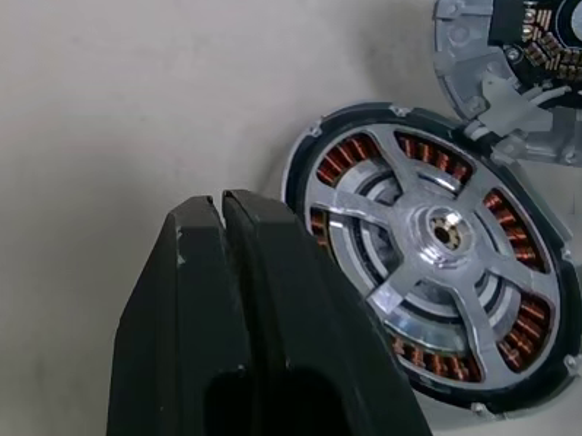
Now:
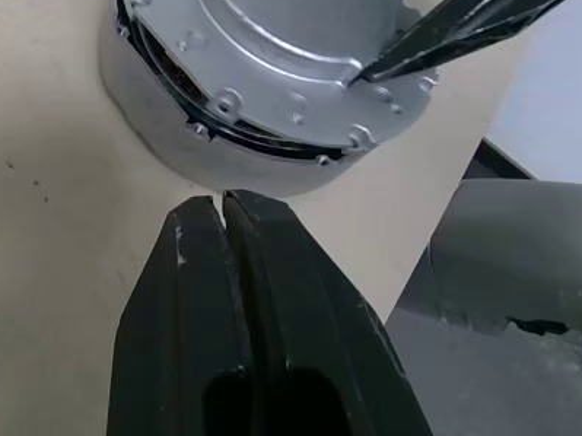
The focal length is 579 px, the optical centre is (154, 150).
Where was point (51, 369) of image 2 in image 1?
out of view
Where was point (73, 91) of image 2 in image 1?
hidden
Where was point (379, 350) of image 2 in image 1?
on the gripper
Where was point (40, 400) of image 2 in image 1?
out of view
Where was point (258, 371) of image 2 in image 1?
on the gripper
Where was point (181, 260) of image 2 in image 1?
on the gripper
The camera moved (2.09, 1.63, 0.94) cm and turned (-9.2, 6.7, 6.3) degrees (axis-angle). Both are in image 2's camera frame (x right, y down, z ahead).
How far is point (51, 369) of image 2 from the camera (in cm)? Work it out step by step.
In image 1: out of view, so can't triangulate
Depth ≈ 12.8 cm
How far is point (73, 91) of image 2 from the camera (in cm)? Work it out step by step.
In image 1: hidden, so can't triangulate
Depth ≈ 16.0 cm
